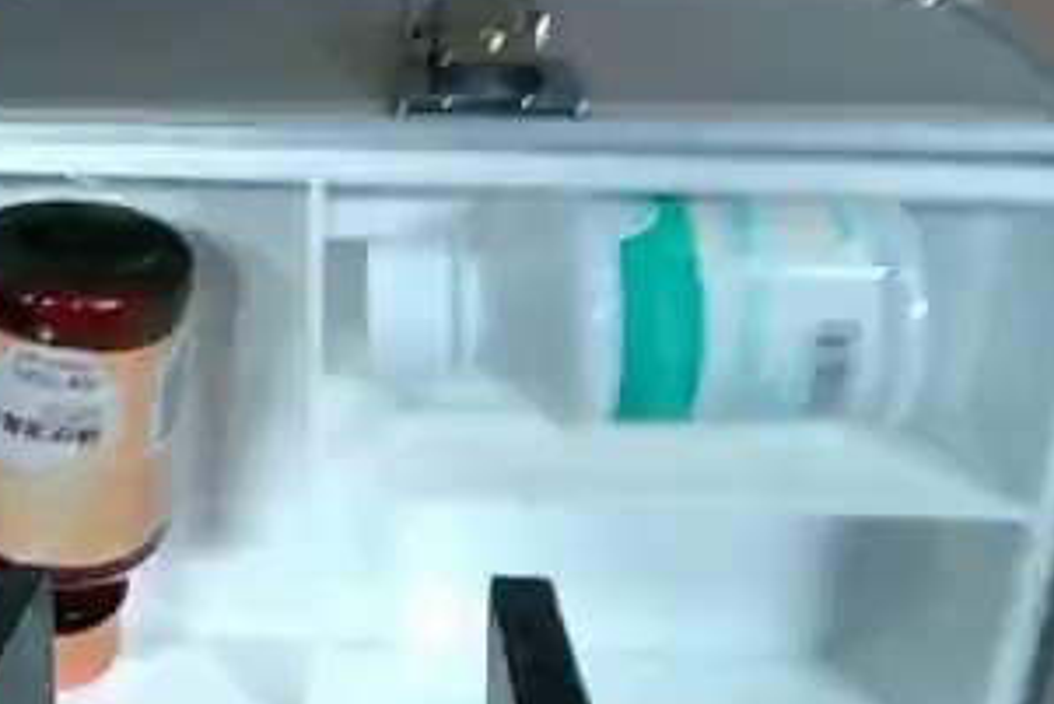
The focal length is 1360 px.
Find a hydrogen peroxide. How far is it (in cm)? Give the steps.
Pixel: (684, 306)
Edges: (365, 306), (925, 312)
Size in the image = sqrt((925 - 365)**2 + (312 - 306)**2) = 560 px
Actual size ~ 9.8 cm
Distance = focal length * actual size / size in the image = 1360 * 9.8 / 560 = 23.8 cm
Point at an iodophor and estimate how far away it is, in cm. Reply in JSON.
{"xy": [61, 401], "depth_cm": 24.4}
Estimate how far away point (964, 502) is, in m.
0.26
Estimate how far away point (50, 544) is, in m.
0.26
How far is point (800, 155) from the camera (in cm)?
23.2
